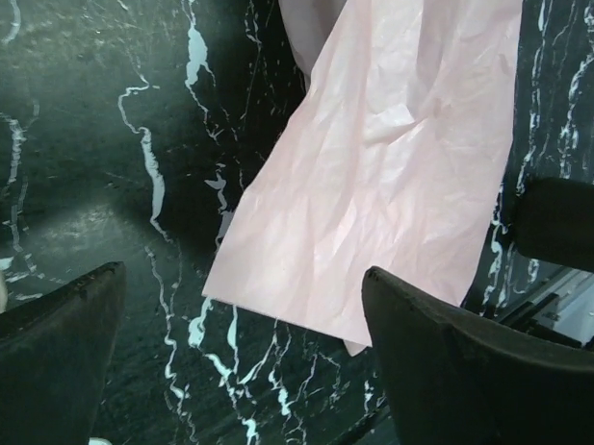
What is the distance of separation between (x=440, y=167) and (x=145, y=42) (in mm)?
201

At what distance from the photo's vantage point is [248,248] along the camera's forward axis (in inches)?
7.20

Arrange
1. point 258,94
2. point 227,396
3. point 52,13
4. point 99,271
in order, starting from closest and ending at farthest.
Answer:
point 99,271 < point 52,13 < point 258,94 < point 227,396

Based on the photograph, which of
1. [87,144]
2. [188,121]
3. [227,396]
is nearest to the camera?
[87,144]

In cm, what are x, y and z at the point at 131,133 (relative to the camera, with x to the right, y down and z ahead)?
(-8.2, -4.4, 19.8)

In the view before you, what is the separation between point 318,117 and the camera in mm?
196

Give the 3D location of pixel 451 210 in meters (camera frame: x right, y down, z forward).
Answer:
(0.112, -0.009, 0.320)

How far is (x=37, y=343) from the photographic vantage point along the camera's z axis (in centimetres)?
8.1

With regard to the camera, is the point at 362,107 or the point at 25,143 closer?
the point at 25,143

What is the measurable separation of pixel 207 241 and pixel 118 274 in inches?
4.21

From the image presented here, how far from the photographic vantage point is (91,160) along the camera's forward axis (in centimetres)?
18.9

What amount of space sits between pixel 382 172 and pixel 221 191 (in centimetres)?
9.7

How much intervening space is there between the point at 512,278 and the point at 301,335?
35.1 cm

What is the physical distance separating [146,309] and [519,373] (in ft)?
0.667

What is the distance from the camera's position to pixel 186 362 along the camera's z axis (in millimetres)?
257

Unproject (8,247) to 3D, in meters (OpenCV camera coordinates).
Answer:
(-0.131, 0.011, 0.174)

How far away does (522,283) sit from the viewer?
577 millimetres

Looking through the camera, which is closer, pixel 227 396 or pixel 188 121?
pixel 188 121

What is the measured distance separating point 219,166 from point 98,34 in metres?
0.091

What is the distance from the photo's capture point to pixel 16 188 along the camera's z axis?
171mm

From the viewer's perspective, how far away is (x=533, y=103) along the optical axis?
18.08 inches

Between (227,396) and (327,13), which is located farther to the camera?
(227,396)

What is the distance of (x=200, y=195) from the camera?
0.763ft
